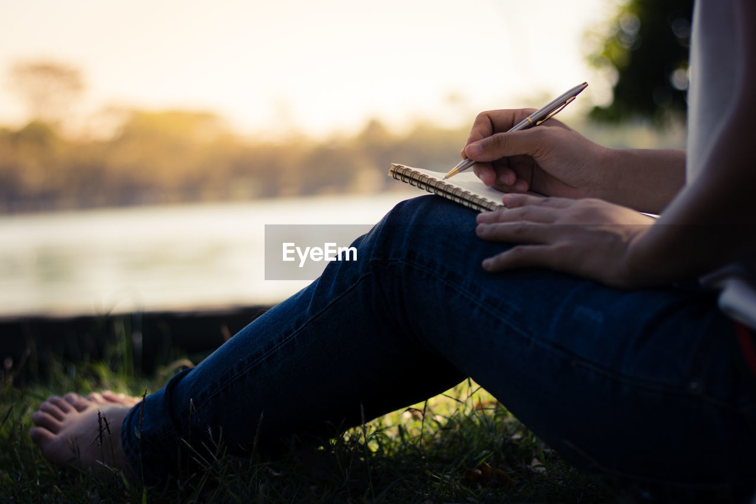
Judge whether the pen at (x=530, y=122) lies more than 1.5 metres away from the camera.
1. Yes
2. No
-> 2
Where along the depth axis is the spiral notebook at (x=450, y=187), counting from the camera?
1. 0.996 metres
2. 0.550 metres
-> 2
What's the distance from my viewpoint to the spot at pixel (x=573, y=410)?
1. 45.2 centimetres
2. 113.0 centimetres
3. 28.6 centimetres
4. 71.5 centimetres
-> 1
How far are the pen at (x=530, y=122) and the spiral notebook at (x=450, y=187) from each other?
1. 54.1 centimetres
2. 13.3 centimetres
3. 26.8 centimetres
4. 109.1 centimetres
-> 2
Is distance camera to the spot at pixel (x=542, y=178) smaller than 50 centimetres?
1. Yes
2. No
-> 2
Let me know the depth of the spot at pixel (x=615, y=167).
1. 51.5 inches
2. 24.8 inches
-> 2
